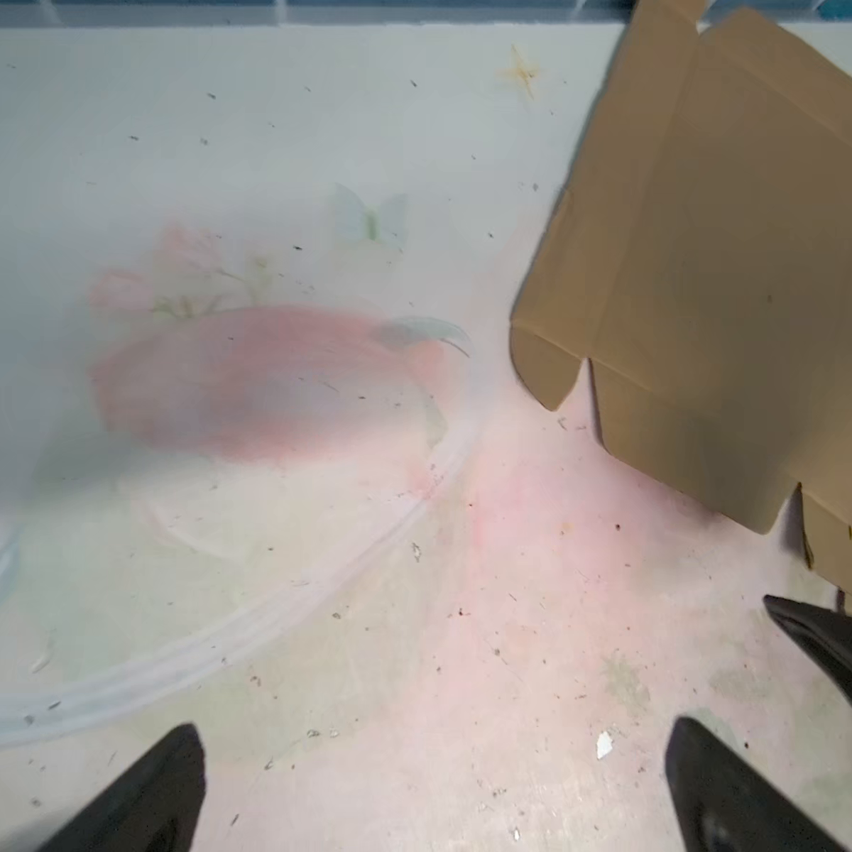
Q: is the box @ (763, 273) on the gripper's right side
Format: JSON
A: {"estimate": true}
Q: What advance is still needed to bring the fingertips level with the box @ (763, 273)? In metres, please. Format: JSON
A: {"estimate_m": 0.282}
